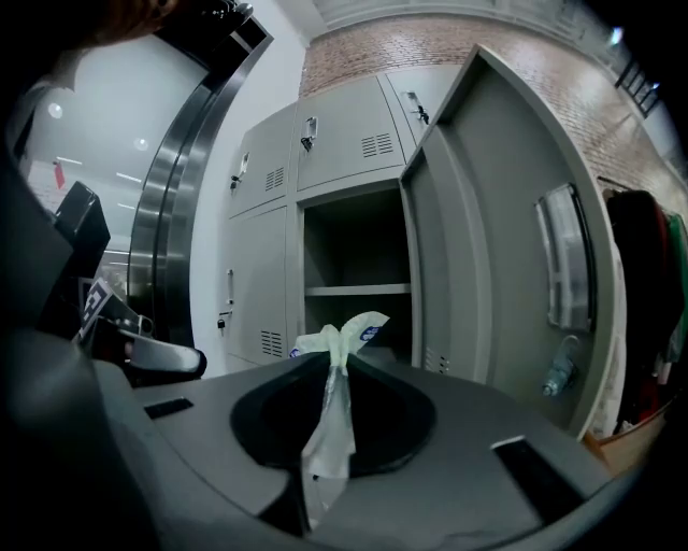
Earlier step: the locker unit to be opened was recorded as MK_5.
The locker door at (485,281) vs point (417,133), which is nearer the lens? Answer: the locker door at (485,281)
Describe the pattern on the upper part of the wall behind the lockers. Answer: The upper wall has a reddish-brown brick pattern.
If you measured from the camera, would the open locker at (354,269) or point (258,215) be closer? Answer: point (258,215)
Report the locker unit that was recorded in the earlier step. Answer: The recorded locker unit was MK_5.
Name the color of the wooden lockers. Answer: They are grey and look like metal, not wood.
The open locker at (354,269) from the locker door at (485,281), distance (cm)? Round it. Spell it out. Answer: fifty-five centimetres
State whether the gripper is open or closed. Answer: The gripper looks closed, pinching a pale, crumpled piece of thin material.
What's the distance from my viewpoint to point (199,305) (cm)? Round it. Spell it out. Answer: forty-two centimetres
